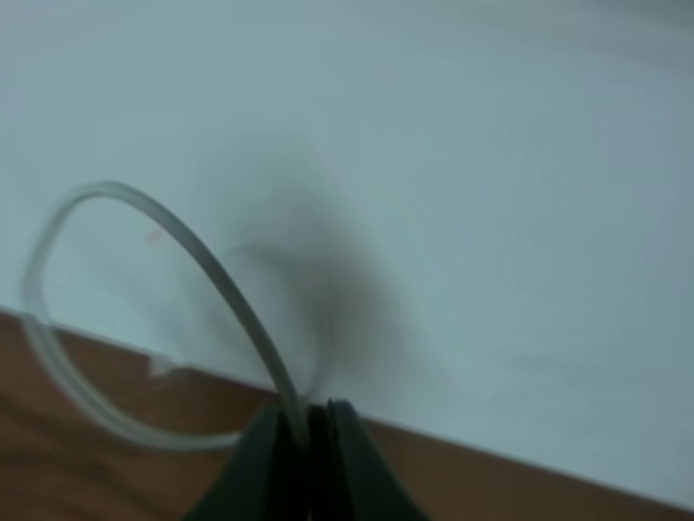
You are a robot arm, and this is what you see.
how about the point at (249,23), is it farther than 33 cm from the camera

no

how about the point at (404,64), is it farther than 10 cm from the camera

yes

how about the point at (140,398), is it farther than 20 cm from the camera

yes

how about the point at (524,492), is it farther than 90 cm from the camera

no

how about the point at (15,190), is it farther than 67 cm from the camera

no

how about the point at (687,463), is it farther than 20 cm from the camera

yes

